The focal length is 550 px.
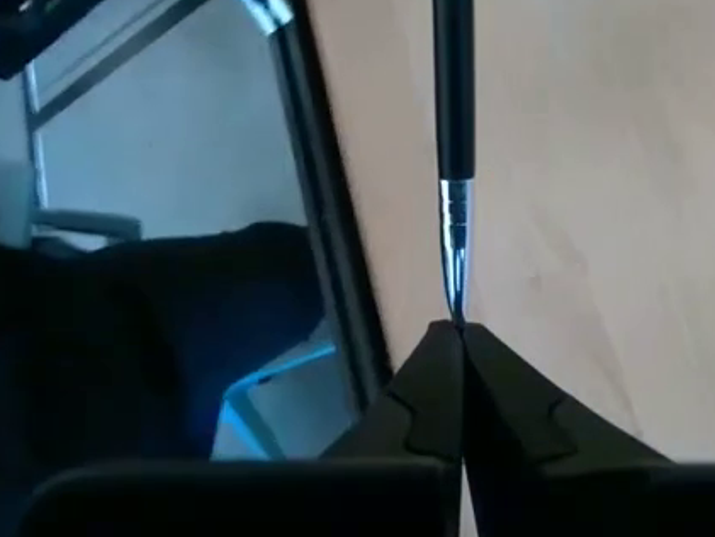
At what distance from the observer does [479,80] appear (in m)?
0.242

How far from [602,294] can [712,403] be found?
53 millimetres

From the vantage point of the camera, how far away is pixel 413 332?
0.254 metres

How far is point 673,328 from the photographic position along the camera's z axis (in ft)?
0.631

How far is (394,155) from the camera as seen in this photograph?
0.265 metres

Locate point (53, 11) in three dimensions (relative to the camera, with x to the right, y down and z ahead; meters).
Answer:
(-0.221, -0.188, 0.418)

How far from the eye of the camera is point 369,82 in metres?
0.276

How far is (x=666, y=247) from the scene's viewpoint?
7.67 inches

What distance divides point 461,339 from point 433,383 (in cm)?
2.0

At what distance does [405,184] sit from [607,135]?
9.3cm

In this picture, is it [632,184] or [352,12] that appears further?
[352,12]

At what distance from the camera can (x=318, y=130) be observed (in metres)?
0.287

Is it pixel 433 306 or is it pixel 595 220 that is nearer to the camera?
pixel 595 220

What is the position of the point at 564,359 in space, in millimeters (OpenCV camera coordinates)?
(83, 36, 214)

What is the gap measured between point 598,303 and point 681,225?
0.042m

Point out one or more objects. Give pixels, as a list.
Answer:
- thin dark brush (450, 106)

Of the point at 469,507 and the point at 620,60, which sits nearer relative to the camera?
the point at 620,60

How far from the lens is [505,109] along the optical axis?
0.234 m
